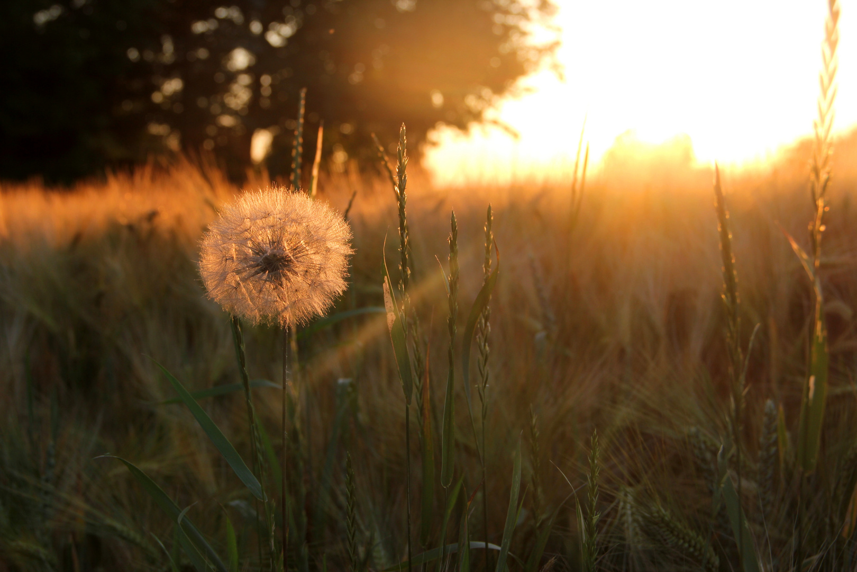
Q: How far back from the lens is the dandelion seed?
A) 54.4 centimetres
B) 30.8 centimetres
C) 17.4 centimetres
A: B)
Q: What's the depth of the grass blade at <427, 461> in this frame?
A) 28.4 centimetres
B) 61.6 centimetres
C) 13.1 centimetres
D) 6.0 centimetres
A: A)
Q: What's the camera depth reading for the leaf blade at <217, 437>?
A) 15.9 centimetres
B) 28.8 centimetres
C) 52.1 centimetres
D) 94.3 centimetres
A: B)
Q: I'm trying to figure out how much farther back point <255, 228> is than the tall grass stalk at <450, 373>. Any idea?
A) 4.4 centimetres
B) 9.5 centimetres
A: A)
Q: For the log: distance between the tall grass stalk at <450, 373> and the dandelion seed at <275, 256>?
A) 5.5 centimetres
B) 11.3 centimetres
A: B)
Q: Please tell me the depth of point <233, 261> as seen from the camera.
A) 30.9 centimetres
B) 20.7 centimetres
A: A)
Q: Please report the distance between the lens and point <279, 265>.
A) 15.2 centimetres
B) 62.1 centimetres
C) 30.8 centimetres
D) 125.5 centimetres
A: C)
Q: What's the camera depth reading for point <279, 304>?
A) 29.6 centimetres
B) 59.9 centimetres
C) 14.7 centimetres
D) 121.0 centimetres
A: A)
